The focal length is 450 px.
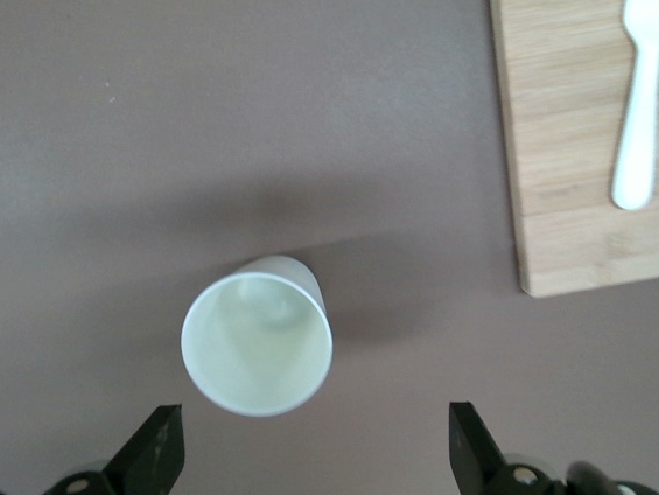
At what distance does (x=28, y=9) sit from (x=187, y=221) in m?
0.152

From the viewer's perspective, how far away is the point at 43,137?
286 mm

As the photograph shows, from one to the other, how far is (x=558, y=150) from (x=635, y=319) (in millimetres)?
135

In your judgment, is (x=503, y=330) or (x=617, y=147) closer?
(x=617, y=147)

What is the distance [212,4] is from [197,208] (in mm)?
123

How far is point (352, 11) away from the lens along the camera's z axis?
26.6cm

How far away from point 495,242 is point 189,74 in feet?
0.721

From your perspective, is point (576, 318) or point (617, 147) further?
point (576, 318)

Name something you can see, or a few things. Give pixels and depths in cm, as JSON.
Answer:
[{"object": "bamboo cutting board", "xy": [575, 139], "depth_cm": 26.6}]

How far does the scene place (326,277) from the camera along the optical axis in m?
0.301

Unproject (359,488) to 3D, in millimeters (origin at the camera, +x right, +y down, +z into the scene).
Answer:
(23, 179, 334)

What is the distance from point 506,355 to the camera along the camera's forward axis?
1.014 ft

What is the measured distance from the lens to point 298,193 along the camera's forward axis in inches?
11.41

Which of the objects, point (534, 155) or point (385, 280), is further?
point (385, 280)

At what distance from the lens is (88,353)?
1.036 ft

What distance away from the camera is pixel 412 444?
325mm

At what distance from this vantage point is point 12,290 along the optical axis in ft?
1.009

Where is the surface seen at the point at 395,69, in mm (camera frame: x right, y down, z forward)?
(41, -108, 272)
